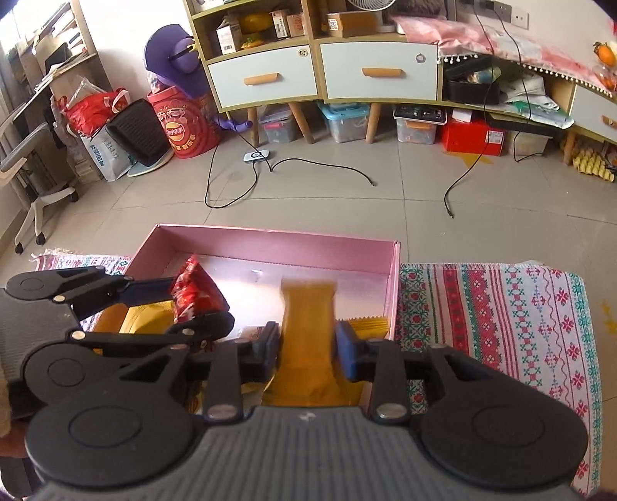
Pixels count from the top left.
Operator: Depth reading at the patterned cloth located at (501, 328) (m)?
Robot: 0.199 m
Operator: Depth reading at the crumpled red snack packet located at (193, 293) (m)?
Robot: 0.179 m
Operator: Depth reading at the pink box located at (270, 239) (m)?
Robot: 0.254 m
Operator: Depth reading at the yellow snack packet located at (309, 308) (m)?
Robot: 0.142 m
